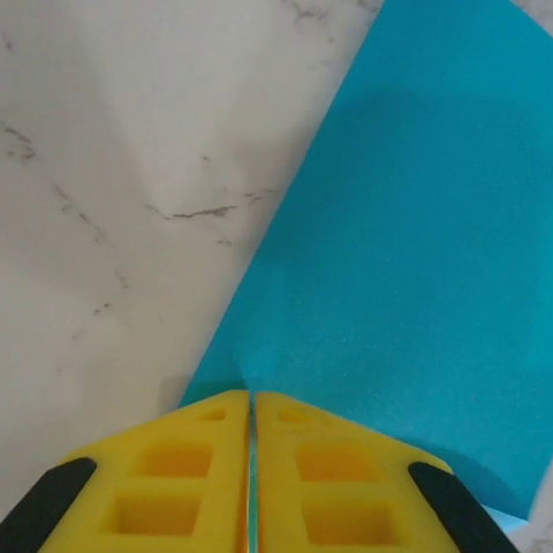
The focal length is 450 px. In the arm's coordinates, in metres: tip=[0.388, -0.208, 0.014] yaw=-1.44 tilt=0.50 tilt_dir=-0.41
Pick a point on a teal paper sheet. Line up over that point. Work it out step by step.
Teal paper sheet: pixel (427, 294)
Where the gripper would land: (249, 409)
Offset right in the image ~ 0.042 m
Offset up in the image ~ 0.025 m
Image right, in the arm's axes = (cos(yaw), sin(yaw)) = (cos(-1.44), sin(-1.44)) = (0.130, -0.991)
Image up, in the arm's axes = (-sin(yaw), cos(yaw)) = (0.991, 0.130)
Move = offset right * image right + offset up * image up = 0.042 * (0.130, -0.991) + 0.025 * (0.991, 0.130) = (0.030, -0.038) m
Goal = tip + move = (0.388, -0.208) + (0.030, -0.038) = (0.418, -0.246) m
Length of the move = sqrt(0.030**2 + (-0.038)**2) = 0.048 m
Already lined up (within 0.02 m)? 0.048 >= 0.02, so no
